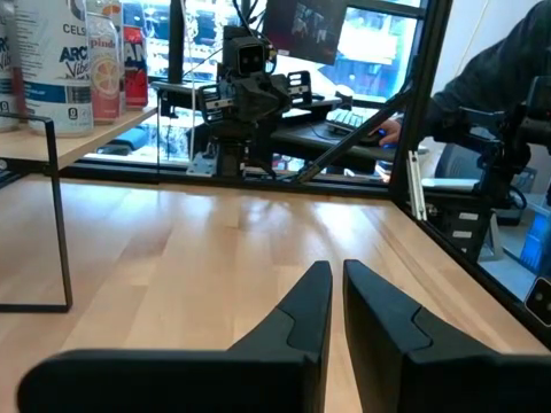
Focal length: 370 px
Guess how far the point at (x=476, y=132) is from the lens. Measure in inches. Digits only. 31.5
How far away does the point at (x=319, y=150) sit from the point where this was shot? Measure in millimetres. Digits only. 989
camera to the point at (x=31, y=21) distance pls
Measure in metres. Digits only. 0.346
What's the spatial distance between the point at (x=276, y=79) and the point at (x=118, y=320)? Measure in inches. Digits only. 15.3
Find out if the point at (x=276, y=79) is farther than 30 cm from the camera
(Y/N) Y
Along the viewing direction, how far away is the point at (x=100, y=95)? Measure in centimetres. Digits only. 45.2
